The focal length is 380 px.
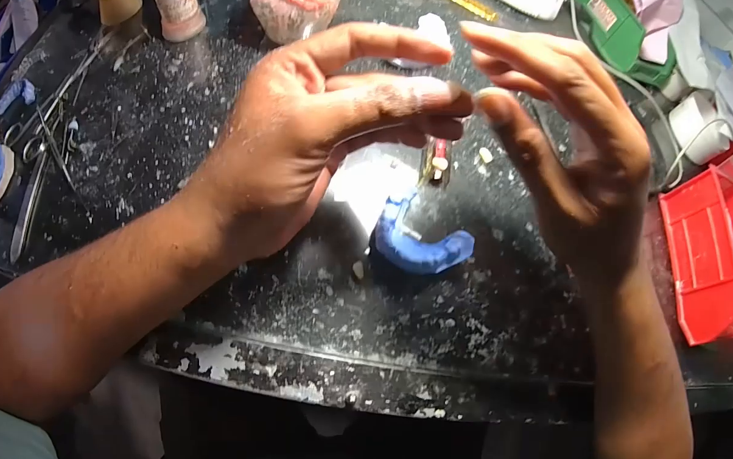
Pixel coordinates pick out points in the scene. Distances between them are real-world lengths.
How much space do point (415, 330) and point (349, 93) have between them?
15.8cm

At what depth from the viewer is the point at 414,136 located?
18.4cm

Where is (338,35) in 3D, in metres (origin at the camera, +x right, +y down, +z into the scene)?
(-0.013, -0.095, 0.165)

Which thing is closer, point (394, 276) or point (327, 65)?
point (327, 65)

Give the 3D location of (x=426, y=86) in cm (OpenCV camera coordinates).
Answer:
(2.6, -6.3, 15.5)

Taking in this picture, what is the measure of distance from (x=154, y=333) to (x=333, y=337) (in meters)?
0.121

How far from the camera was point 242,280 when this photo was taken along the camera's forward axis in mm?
232

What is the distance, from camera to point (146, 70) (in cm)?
27.6

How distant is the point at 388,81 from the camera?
0.507ft

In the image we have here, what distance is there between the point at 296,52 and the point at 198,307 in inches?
6.48

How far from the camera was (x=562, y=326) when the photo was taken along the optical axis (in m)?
0.259

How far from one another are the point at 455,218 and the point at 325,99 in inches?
6.24

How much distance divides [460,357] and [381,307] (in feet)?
0.212

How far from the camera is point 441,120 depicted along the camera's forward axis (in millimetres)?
176

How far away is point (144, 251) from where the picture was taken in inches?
5.96

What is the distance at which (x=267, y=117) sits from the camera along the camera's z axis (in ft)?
0.487

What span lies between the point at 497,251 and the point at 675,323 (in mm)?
244

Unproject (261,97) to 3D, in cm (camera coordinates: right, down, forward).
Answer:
(-4.6, -5.9, 15.5)

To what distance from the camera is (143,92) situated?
26.8 cm
